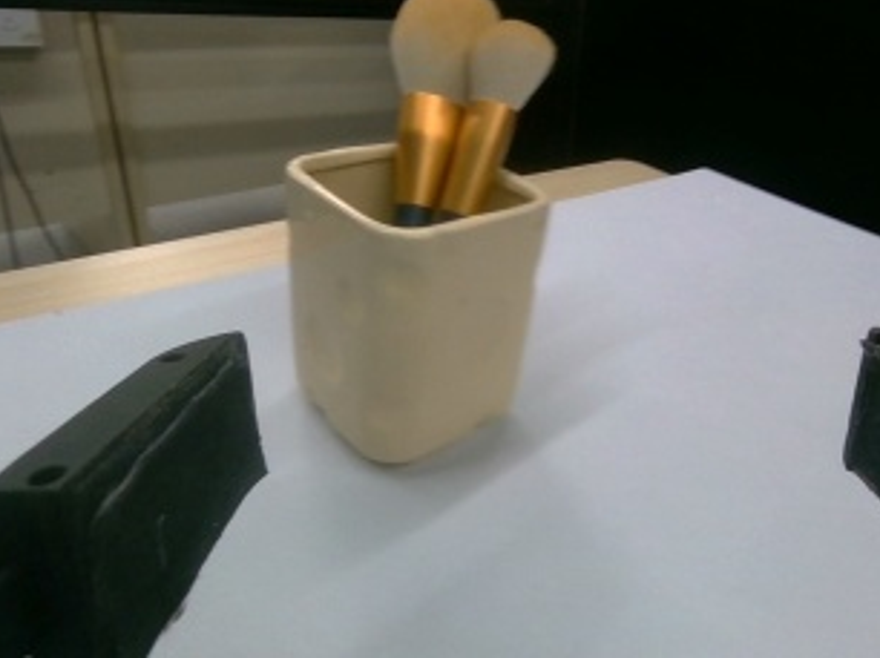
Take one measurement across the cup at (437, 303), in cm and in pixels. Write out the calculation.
Physical size ≈ 9.6 cm
Edges: (291, 303), (530, 303)
Apparent size = 530 - 291 = 239 px
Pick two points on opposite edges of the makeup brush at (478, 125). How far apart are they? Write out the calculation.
Physical size ≈ 7.6 cm
Edges: (441, 198), (530, 24)
Apparent size = sqrt((530 - 441)^2 + (198 - 24)^2) = 195 px
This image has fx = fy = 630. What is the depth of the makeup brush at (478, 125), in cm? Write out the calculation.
Distance = focal length * physical size / apparent size = 630 * 7.6 / 195 = 24.6 cm
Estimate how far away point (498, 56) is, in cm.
24.1
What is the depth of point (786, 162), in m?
1.033
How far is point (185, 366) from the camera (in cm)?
7.8
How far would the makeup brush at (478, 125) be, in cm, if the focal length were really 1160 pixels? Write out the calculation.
Distance = focal length * physical size / apparent size = 1160 * 7.6 / 195 = 45.2 cm
